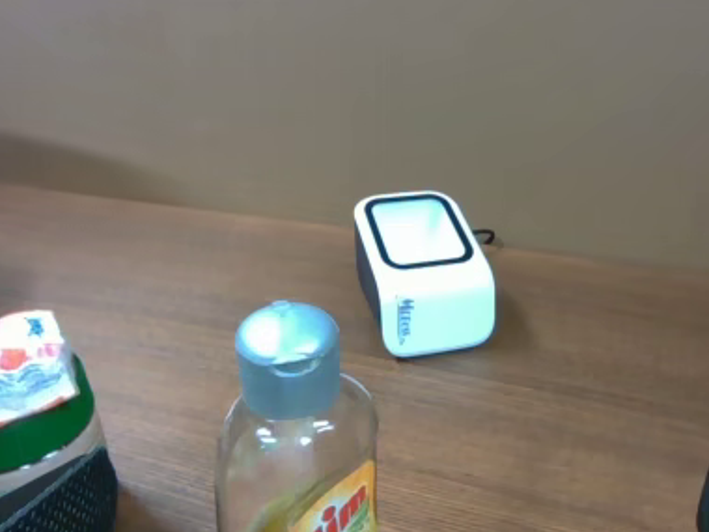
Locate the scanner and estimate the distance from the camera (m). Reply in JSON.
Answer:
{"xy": [422, 275], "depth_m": 0.439}

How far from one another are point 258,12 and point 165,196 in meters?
0.263

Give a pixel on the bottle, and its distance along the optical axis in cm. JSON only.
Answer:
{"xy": [299, 480], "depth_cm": 18.9}

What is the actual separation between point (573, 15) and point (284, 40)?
0.282 meters

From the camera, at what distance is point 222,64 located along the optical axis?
654mm

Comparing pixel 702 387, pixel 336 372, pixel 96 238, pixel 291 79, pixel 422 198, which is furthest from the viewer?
pixel 96 238

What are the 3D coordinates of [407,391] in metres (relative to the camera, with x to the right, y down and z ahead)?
(0.038, 0.086, 0.417)

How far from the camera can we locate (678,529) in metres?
0.302

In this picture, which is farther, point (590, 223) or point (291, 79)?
point (291, 79)

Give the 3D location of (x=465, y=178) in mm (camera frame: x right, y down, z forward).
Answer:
(115, -90, 613)

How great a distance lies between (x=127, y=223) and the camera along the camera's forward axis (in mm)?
716

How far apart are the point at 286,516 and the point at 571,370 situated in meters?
0.297

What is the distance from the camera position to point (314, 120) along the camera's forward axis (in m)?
0.645

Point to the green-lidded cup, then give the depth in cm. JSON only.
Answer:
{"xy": [4, 452], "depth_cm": 27.4}

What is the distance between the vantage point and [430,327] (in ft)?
1.455

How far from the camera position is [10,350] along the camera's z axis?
0.891 ft

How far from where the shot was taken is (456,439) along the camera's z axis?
0.372m

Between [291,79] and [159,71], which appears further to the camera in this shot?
[159,71]

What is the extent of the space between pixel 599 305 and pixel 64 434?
41.7 centimetres

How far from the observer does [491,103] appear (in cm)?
56.9
